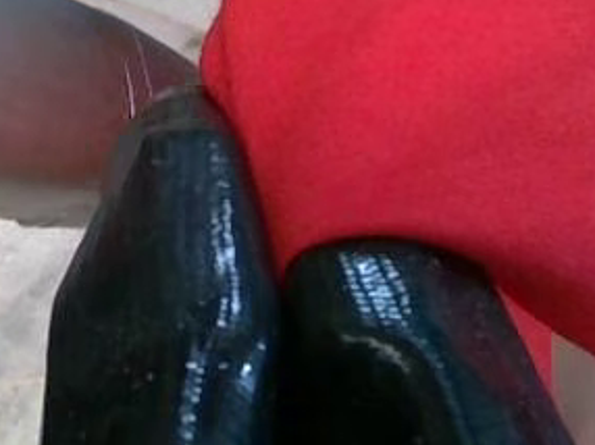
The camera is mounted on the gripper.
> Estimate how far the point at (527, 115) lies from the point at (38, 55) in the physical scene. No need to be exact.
0.23 metres
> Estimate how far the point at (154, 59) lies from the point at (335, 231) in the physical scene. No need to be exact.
0.26 metres
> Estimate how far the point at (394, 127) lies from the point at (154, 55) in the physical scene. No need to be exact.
0.25 metres
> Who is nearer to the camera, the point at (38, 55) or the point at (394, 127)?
The point at (394, 127)
